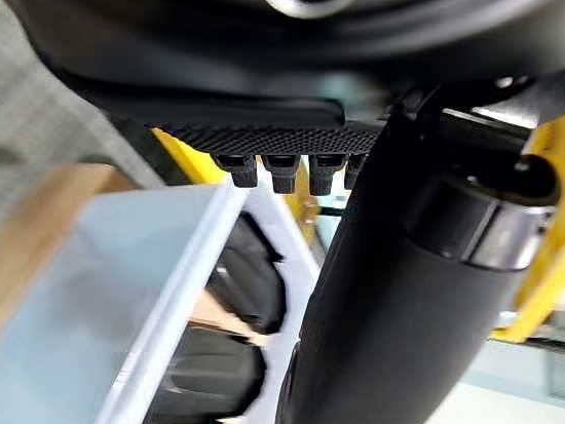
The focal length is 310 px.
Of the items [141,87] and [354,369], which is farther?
[354,369]

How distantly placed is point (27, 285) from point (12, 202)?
0.742 feet

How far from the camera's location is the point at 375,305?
0.068 meters

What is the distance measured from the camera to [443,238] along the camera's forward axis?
0.183ft

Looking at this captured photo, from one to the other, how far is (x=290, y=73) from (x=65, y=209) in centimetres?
61.0

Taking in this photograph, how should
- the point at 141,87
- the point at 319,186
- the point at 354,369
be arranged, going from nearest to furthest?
the point at 141,87, the point at 354,369, the point at 319,186

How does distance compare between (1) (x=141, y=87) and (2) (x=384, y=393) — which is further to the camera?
(2) (x=384, y=393)

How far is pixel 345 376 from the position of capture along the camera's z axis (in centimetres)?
8.0

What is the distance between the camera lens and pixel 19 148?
642 mm

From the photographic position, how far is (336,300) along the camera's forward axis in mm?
77

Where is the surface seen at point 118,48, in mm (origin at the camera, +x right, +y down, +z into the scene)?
(-25, -25, 51)

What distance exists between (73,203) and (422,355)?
24.04 inches

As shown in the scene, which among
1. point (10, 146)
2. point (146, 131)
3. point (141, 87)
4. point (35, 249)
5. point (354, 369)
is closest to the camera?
point (141, 87)

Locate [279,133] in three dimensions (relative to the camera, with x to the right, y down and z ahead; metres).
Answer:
(-0.001, -0.021, 0.085)

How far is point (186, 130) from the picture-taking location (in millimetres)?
85

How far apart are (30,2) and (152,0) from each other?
20mm

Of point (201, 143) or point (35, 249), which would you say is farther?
point (35, 249)

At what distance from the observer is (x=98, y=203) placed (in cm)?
52.3

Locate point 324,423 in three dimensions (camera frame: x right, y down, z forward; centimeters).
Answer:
(1.2, 6.1, 8.9)

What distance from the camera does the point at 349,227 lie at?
0.237ft

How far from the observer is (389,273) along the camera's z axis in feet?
0.208

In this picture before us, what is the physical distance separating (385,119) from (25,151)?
792 mm
